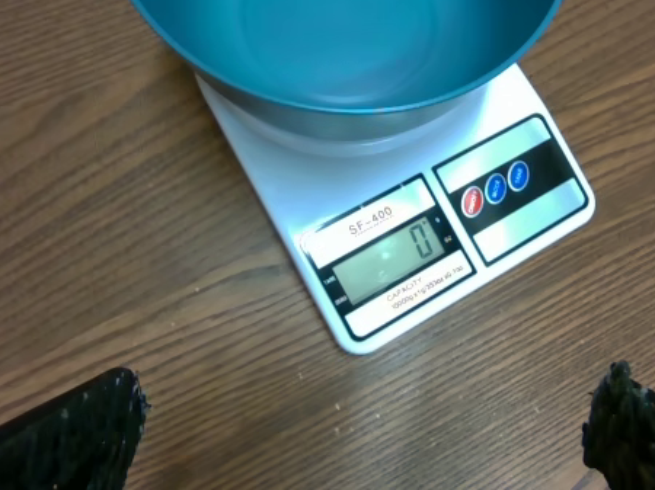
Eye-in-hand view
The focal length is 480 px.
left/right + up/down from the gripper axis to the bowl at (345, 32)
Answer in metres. Shift 0.013m to the left and 0.057m up.
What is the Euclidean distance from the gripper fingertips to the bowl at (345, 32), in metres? I'd put it at 0.184m.
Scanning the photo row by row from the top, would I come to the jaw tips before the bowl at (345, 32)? No.
